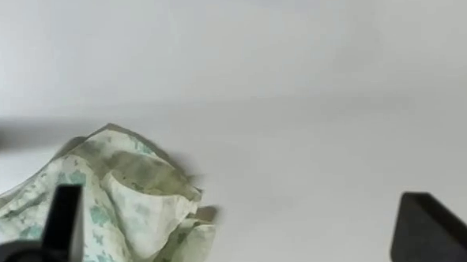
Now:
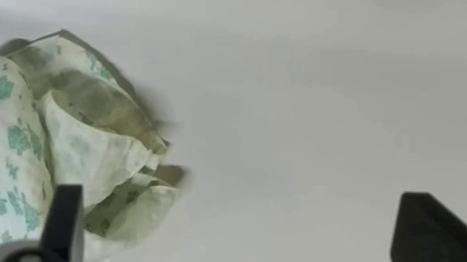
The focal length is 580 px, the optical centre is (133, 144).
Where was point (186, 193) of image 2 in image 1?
[221, 226]
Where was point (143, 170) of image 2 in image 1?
[188, 216]
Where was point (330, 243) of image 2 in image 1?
[340, 241]
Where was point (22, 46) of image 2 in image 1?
[81, 141]
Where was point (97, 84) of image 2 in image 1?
[141, 158]
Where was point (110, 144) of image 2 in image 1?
[163, 204]
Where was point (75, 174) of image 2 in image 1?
[142, 231]
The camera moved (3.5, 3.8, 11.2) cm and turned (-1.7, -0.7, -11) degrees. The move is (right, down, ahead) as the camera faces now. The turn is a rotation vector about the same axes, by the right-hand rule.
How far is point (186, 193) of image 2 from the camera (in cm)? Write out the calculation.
In image 1: (221, 226)
Lens distortion: small
With the camera's turn undone = (221, 226) rotated by (1.7, 0.7, 11) degrees = (212, 225)
Shift in y = 225 - 193 = 32 px
Pixels from centre = 225 - 144 = 81 px
Depth = (focal length * move down - pixels from centre * move ahead) / shift = (580 * 3.8 - 81 * 11.2) / 32 = (2204 - 907.2) / 32 = 1296.8 / 32 = 40.5 cm
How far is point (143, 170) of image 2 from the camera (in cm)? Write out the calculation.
In image 1: (188, 216)
Lens distortion: small
With the camera's turn undone = (188, 216) rotated by (1.7, 0.7, 11) degrees = (182, 209)
Shift in x = 182 - 143 = 39 px
Pixels from centre = 182 - 133 = 49 px
Depth = (focal length * move right - pixels from centre * move ahead) / shift = (580 * 3.5 - 49 * 11.2) / 39 = (2030 - 548.8) / 39 = 1481.2 / 39 = 38.0 cm
